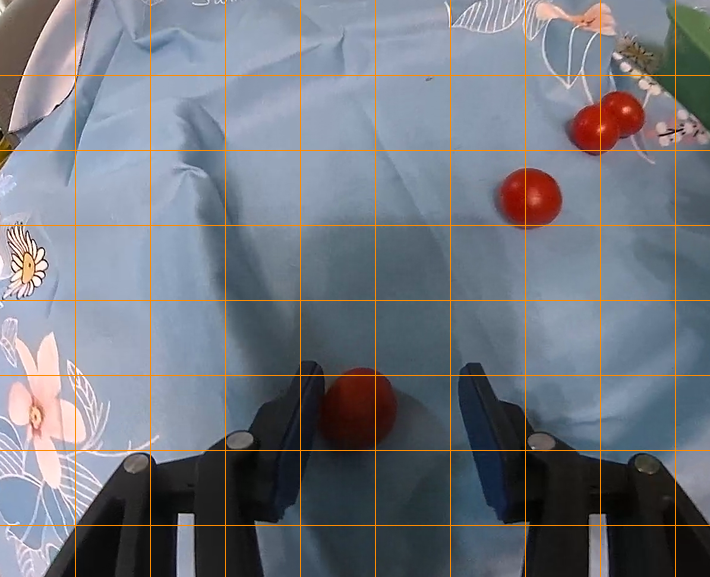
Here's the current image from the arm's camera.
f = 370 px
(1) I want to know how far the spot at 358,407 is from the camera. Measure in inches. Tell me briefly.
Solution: About 4.5 inches.
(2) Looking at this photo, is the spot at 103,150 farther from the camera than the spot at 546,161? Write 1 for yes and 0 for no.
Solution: 1
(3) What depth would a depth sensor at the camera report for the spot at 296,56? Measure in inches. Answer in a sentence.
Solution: That's 7.7 inches.
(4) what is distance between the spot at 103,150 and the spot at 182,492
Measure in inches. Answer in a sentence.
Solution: It's about 9.4 inches.
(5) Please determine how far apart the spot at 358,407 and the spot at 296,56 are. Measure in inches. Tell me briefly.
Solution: 8.0 inches or so.
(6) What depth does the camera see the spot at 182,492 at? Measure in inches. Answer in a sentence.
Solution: It's roughly 2.6 inches from the lens.
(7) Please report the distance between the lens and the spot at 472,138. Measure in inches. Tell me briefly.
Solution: Maybe 7.2 inches.
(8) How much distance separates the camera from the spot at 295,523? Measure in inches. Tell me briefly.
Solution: Estimated at 4.5 inches.
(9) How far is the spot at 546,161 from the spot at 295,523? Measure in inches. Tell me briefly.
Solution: Straight line: 8.2 inches.
